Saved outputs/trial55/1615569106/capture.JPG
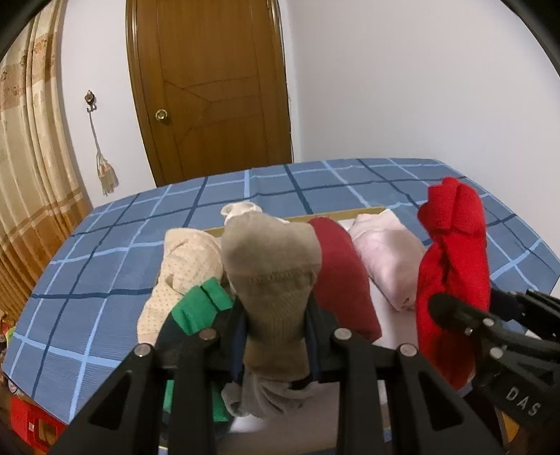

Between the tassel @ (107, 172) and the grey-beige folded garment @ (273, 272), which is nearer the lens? The grey-beige folded garment is closest.
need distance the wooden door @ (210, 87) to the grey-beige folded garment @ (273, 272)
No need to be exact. Around 126 centimetres.
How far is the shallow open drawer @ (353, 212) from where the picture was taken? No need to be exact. Close to 30 centimetres.
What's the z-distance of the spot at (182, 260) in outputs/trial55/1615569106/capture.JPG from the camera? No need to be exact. Roughly 18 centimetres.
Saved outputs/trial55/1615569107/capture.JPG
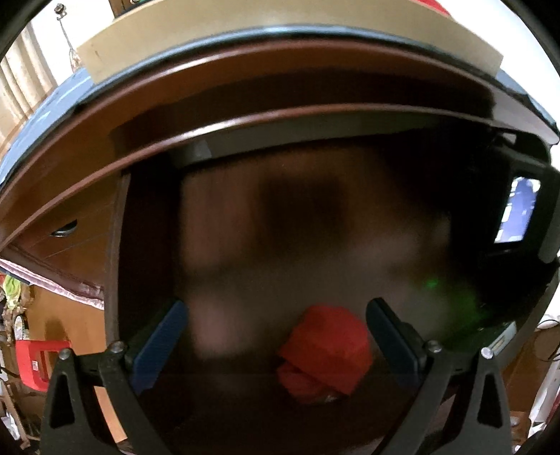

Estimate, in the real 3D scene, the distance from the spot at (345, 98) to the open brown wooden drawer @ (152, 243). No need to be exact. roughly 17 centimetres
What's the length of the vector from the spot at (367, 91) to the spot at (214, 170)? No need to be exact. My estimate is 18 centimetres.
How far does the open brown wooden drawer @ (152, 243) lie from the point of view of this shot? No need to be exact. 15 centimetres.
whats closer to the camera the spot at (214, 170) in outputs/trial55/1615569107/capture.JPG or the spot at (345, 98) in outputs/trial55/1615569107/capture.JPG The spot at (345, 98) in outputs/trial55/1615569107/capture.JPG sits closer.
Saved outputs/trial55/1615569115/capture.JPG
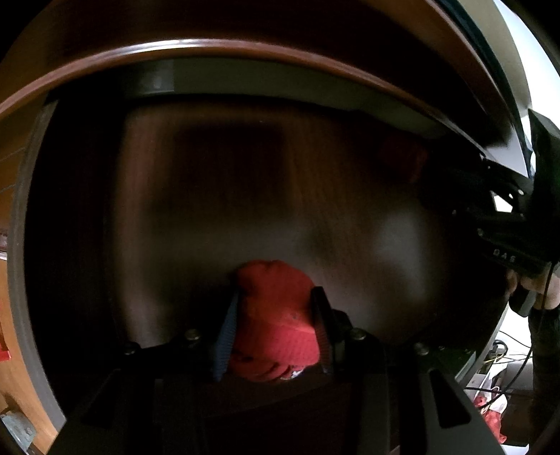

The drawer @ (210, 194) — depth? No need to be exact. Estimated at 14 centimetres.
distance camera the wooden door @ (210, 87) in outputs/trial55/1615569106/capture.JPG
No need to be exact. About 99 centimetres from the camera.
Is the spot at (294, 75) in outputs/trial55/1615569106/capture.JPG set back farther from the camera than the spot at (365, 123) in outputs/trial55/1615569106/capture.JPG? yes
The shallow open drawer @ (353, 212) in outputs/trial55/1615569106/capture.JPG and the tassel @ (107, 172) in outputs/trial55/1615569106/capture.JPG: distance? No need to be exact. It's about 123 centimetres.
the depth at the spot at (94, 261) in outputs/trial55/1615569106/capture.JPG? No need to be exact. Around 29 centimetres.
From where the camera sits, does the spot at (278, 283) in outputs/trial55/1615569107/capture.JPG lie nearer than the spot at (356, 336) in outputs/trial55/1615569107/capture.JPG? no
